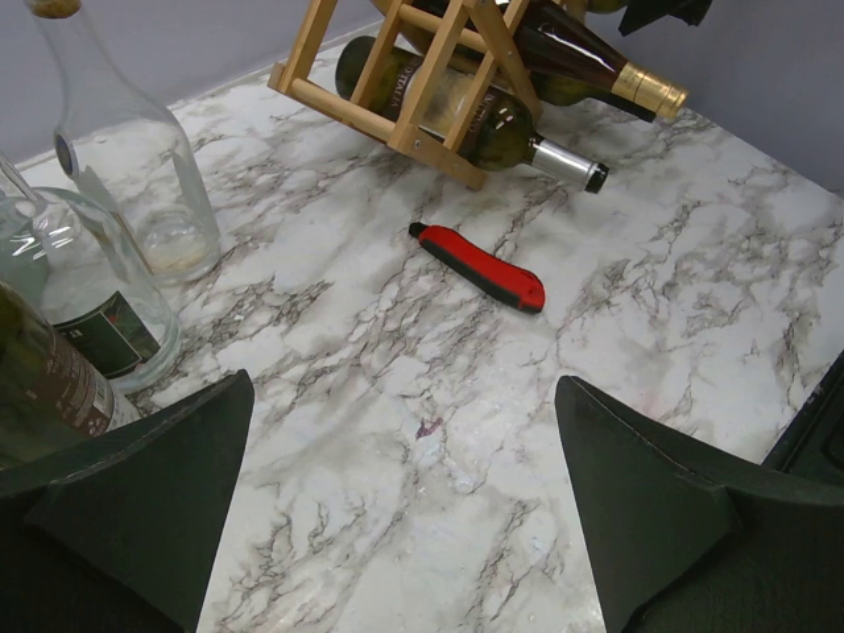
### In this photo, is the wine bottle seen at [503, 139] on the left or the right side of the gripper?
right

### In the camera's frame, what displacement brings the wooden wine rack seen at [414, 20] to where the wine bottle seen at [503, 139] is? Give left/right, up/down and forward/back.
right 8.3 cm, down 10.0 cm, forward 2.3 cm

